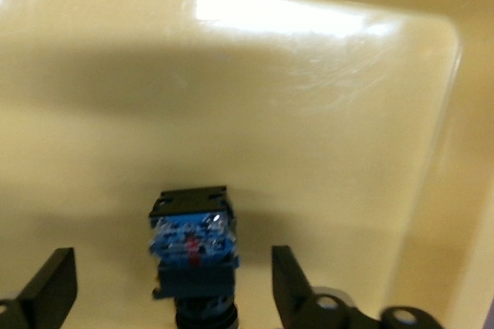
1. For the yellow button at (194, 254), what's the left/right correction for the gripper in m? Roughly is fine.
0.01 metres right
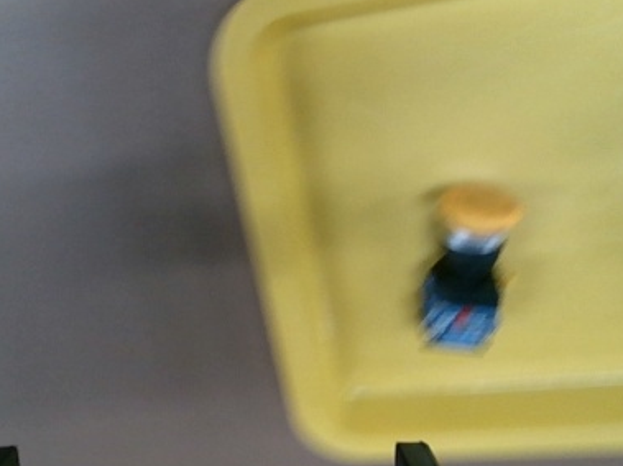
2. For the tray at (576, 73), what's the left/right correction for the gripper in m? Roughly is fine.
0.16 metres right
